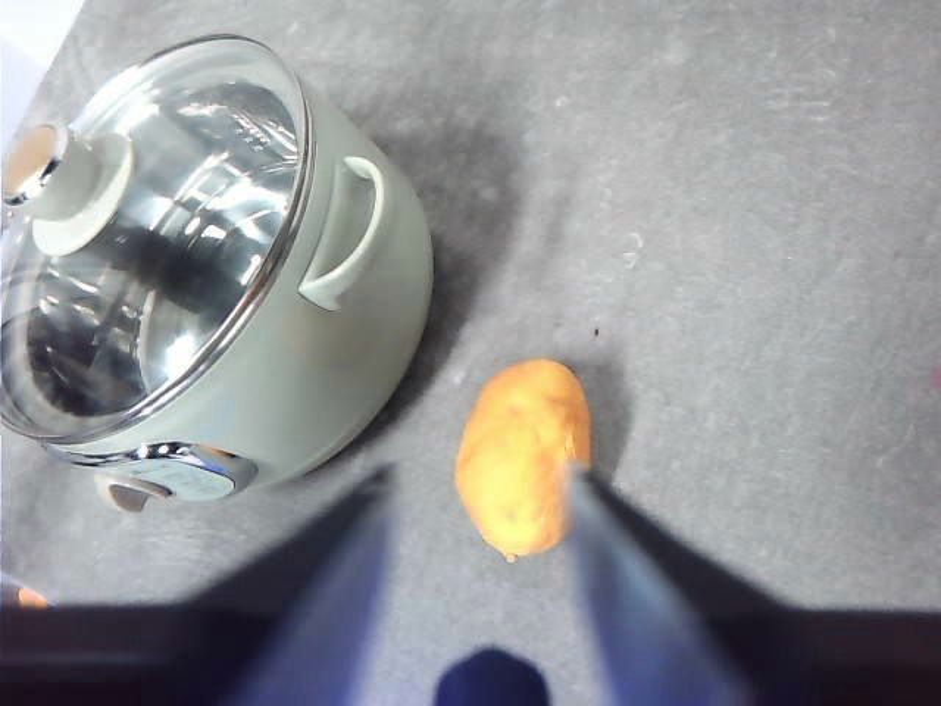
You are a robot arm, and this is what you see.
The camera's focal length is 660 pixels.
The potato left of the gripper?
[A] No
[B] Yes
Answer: A
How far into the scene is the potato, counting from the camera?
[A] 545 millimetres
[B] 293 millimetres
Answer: B
